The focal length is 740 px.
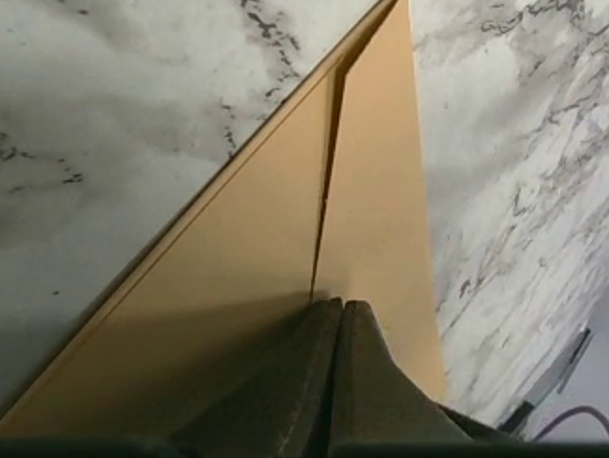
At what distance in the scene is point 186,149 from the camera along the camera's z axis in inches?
3.63

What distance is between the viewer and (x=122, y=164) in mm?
85

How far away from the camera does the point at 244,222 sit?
10.9cm

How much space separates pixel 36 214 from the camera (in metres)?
0.079

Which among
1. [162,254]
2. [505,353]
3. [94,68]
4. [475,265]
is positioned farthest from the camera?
[505,353]

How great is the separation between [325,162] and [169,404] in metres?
0.046

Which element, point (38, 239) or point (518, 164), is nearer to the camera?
point (38, 239)

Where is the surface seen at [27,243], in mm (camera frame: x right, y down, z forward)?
(-29, 1, 80)

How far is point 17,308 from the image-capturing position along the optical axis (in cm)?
8.4

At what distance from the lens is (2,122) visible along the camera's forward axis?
0.070 meters

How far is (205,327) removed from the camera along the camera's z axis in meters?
0.115

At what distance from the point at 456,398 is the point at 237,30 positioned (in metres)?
0.294

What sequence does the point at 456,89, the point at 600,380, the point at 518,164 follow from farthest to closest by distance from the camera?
the point at 600,380
the point at 518,164
the point at 456,89

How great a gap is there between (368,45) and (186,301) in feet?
0.153

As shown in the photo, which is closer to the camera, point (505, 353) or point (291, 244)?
point (291, 244)

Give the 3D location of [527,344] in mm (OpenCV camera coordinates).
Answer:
(146, 76, 471)

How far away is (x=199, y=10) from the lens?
0.082 metres

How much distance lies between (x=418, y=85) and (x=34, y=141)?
8.0 cm

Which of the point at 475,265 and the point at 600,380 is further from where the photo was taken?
the point at 600,380

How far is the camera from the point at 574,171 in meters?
0.300

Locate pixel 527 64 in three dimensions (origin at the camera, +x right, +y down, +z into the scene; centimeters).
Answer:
(5.6, -4.1, 18.0)

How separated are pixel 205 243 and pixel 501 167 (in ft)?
0.420

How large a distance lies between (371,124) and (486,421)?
418mm
